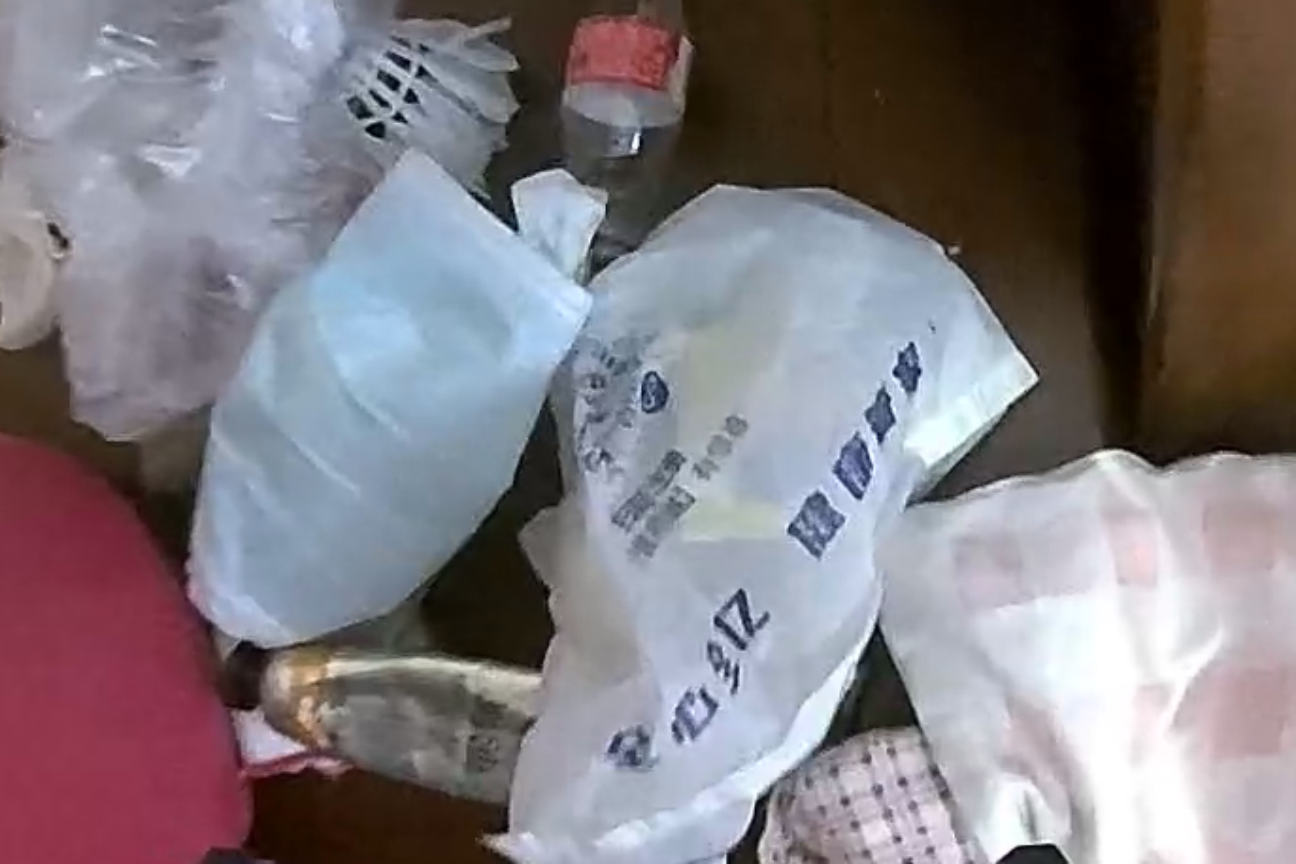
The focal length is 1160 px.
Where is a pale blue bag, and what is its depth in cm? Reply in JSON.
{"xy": [391, 406], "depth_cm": 22.4}
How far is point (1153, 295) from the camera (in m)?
0.208
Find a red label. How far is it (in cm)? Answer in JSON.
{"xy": [627, 66], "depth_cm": 26.5}
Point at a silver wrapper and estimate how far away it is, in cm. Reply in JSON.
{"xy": [410, 708], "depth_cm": 27.9}
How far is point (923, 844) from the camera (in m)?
0.235
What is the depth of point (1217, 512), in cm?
21.7
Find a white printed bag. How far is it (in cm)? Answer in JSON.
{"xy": [768, 519], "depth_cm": 20.4}
